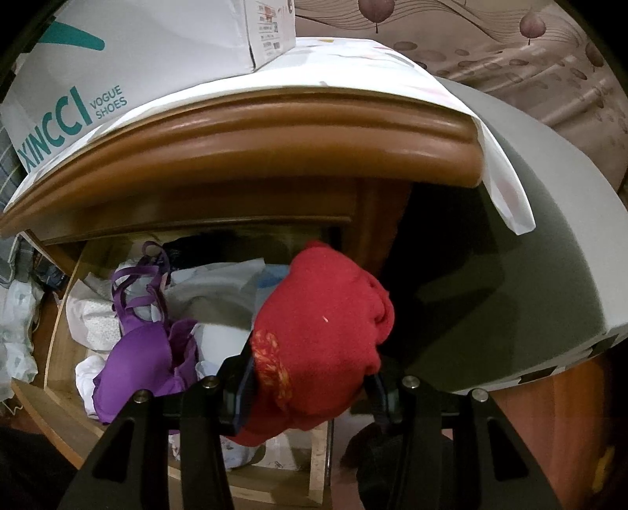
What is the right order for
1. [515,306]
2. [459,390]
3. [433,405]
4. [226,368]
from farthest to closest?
[459,390] > [515,306] > [226,368] > [433,405]

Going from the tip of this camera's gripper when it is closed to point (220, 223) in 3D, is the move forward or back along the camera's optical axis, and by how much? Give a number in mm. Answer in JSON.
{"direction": "forward", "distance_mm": 25}

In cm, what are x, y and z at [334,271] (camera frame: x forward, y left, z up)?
(9.7, -1.0, 0.0)

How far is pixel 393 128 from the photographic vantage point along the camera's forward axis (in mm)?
66

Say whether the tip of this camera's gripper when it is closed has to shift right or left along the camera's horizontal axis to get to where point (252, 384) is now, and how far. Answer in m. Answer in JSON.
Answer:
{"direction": "left", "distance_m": 0.023}

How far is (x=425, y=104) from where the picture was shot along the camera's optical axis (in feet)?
0.203

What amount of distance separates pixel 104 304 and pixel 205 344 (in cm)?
15.3

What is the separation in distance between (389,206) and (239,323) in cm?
16.0

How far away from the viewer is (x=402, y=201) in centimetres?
12.3

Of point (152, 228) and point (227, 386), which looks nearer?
point (227, 386)

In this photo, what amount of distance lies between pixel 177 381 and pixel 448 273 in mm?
286

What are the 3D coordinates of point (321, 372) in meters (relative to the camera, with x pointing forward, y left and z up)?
(0.082, -0.004, -0.037)

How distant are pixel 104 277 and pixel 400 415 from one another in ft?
1.379

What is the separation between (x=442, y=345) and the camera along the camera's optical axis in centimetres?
24.5

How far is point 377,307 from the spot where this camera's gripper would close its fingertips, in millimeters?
47

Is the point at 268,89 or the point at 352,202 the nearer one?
the point at 268,89

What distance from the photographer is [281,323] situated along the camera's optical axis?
89 millimetres

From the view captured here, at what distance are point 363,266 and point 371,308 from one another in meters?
0.094

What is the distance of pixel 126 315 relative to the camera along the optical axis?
8.62 inches

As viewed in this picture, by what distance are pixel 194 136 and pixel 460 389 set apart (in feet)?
0.953

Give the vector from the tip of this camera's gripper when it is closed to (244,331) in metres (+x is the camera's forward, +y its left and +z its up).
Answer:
(0.076, 0.060, -0.017)

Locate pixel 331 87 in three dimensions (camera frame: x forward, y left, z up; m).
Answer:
(0.061, -0.007, 0.059)

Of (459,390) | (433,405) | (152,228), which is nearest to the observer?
(433,405)

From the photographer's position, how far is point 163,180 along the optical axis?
0.078m

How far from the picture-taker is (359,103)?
63mm

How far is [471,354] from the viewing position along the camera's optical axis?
185 millimetres
